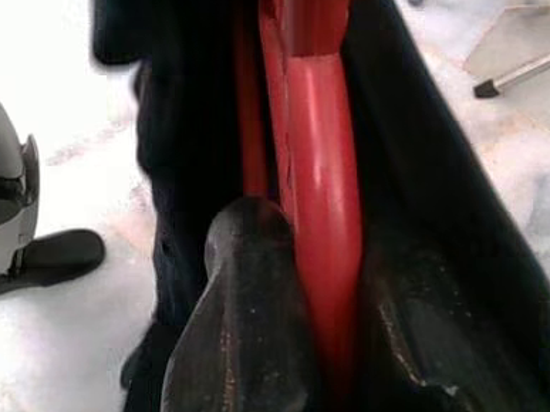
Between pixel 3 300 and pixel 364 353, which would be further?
pixel 3 300

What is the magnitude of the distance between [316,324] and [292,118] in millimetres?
26

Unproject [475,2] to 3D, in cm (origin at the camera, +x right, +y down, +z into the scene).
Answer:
(35.6, -36.2, 104.2)

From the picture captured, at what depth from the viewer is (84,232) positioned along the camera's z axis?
30.06 inches

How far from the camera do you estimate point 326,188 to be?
0.229 feet

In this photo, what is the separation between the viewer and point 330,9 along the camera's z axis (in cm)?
6.7

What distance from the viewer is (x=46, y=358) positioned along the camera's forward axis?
0.71 meters

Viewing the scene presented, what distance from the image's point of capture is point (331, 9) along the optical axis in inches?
2.62

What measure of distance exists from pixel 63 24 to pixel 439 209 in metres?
0.96

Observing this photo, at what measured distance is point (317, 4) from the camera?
66 millimetres

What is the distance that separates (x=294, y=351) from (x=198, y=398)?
0.01 metres

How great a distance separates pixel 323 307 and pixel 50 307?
2.455ft

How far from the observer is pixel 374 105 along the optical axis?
0.09 m

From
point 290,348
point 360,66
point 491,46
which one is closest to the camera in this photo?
point 290,348

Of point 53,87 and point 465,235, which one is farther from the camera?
point 53,87

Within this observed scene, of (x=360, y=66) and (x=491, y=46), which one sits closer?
(x=360, y=66)

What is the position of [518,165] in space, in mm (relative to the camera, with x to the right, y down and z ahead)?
(390, -65, 936)

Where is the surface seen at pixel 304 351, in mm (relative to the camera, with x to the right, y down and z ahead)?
(3, 15, 59)

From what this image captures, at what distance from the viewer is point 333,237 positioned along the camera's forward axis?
6.9cm

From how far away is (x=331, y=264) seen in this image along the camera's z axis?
68mm

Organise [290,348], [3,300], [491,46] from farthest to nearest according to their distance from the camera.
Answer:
[491,46], [3,300], [290,348]

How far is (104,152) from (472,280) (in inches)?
32.61
